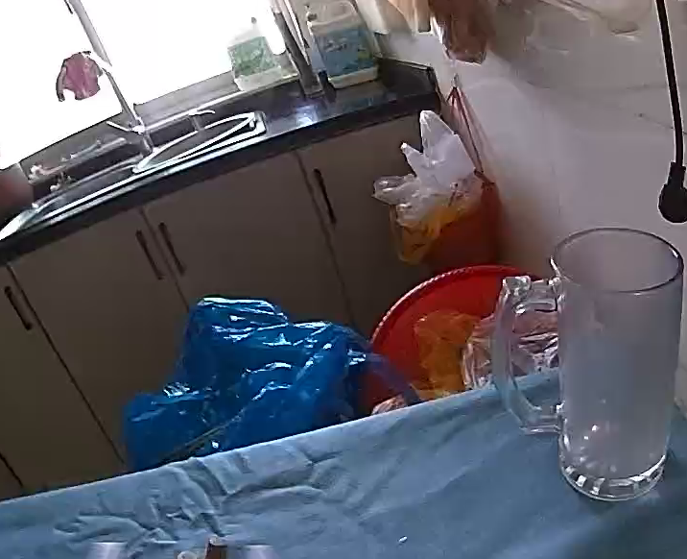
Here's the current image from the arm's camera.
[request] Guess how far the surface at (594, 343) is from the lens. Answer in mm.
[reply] Somewhere near 313 mm.
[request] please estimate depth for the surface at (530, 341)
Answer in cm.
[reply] About 77.1 cm from the camera.
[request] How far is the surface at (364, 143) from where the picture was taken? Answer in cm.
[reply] 128.5 cm or so.
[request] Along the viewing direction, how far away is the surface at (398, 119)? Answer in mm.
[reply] The camera is 1273 mm from the surface at (398, 119).
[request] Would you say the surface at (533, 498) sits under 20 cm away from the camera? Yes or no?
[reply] No.
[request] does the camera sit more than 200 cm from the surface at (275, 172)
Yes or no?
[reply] No.
